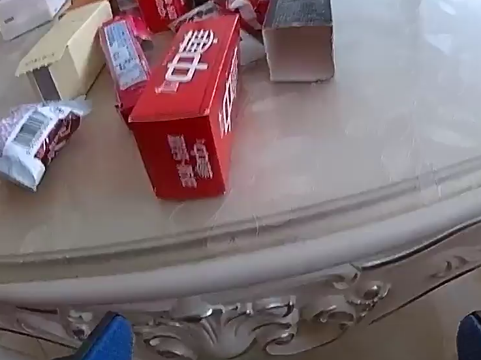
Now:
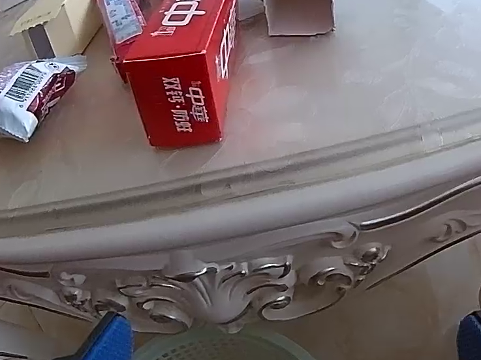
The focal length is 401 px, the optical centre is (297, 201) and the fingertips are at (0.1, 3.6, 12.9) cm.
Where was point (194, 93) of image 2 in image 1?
[198, 151]
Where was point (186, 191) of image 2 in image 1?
[193, 244]
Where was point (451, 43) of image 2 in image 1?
[452, 86]
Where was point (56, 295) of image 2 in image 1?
[64, 329]
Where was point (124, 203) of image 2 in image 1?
[133, 254]
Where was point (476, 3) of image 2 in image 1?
[475, 41]
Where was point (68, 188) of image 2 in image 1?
[78, 235]
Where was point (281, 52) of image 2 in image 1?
[284, 99]
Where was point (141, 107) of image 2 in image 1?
[147, 163]
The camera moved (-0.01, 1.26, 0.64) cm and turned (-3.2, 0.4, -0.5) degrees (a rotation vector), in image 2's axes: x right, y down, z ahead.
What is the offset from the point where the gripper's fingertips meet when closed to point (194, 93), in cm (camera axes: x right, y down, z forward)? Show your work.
In image 1: (198, 151)
Lens distortion: too large to triangulate
Depth: about 15.0 cm
Right of the camera: about -4.0 cm
Down from the camera: about -4.3 cm
From the fingertips = (right, down, depth) - fingertips = (-4.0, -4.3, 15.0) - (0.1, 3.6, 12.9) = (-4.1, -7.9, 2.1) cm
Is that point where the fingertips would close? no
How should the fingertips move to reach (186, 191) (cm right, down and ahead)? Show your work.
In image 1: (193, 244)
Lens distortion: small
Corrected for the turn = (193, 244) rotated by (3.2, -0.4, 0.5) degrees = (190, 221)
Disparity in y = 221 - 191 = 30 px
Pixels from centre = 221 - 201 = 20 px
Depth = (focal length * move down - pixels from centre * move ahead) / disparity = (401 * 1.26 - 20 * 0.64) / 30 = (505.26 - 12.8) / 30 = 492.46 / 30 = 16.4 cm
Right of the camera: about -4.7 cm
Down from the camera: about -0.4 cm
From the fingertips = (right, down, depth) - fingertips = (-4.7, -0.4, 16.4) - (0.1, 3.6, 12.9) = (-4.8, -4.0, 3.5) cm
Is that point where the fingertips would close? no
